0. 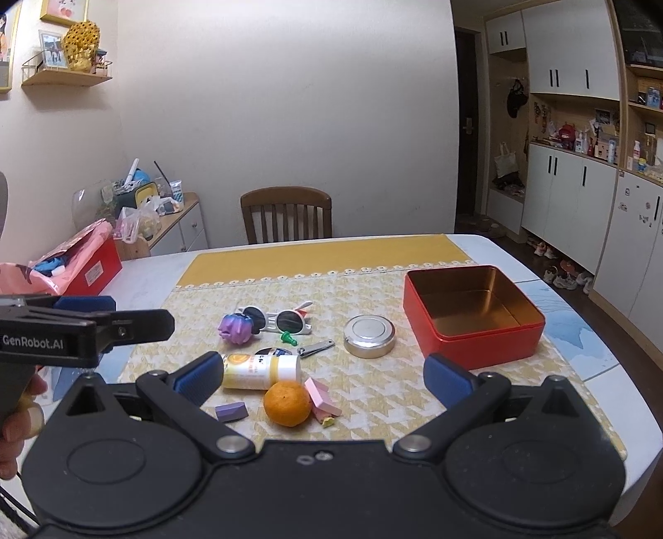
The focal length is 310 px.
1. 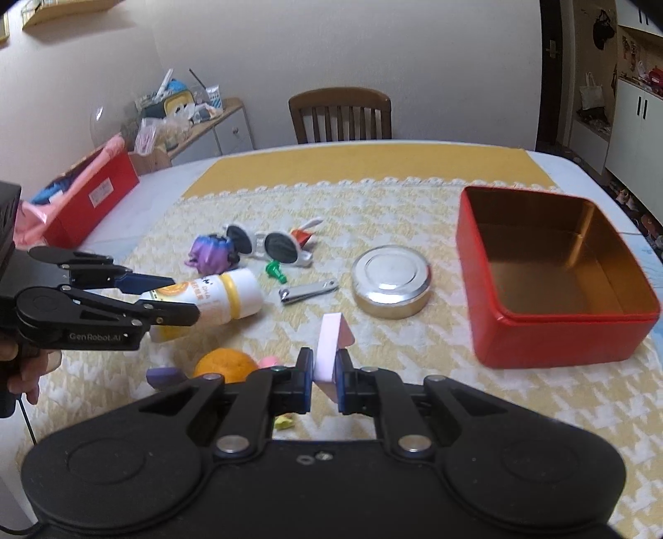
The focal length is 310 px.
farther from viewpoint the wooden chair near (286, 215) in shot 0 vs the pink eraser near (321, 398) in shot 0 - The wooden chair
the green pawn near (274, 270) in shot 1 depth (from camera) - 324 millimetres
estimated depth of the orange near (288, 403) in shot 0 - 307 millimetres
